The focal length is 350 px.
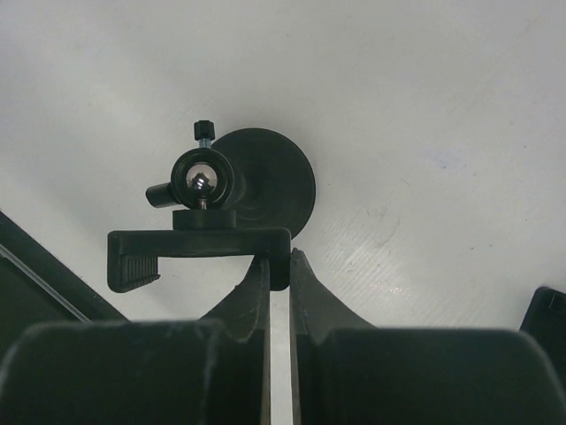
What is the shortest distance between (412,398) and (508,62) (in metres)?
0.364

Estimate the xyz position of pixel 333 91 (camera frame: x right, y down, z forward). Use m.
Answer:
(0.045, -0.114, 0.312)

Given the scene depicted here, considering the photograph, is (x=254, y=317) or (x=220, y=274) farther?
(x=220, y=274)

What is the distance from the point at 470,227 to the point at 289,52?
22.8cm

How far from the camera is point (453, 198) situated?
0.309m

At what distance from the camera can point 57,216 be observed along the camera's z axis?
33.3 cm

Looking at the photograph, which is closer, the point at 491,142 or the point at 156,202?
the point at 156,202

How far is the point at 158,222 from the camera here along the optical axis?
12.84 inches

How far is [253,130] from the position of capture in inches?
12.08

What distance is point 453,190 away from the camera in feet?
1.012

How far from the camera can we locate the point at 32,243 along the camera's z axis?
1.104 ft

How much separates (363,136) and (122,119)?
0.227m

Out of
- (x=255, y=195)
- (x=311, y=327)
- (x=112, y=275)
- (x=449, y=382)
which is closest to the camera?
(x=449, y=382)

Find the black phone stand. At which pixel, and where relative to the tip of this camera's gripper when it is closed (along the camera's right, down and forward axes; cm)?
(265,181), offset (-1.5, -4.8, 15.4)

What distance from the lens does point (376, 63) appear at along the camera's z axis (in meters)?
0.309

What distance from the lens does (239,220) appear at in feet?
1.007

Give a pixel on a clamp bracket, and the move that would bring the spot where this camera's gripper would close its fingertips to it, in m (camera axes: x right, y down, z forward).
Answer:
(198, 243), offset (-0.031, -0.008, -0.019)

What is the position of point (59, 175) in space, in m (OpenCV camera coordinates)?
(-0.217, -0.040, 0.331)

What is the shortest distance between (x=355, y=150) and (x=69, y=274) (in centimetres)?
29.9
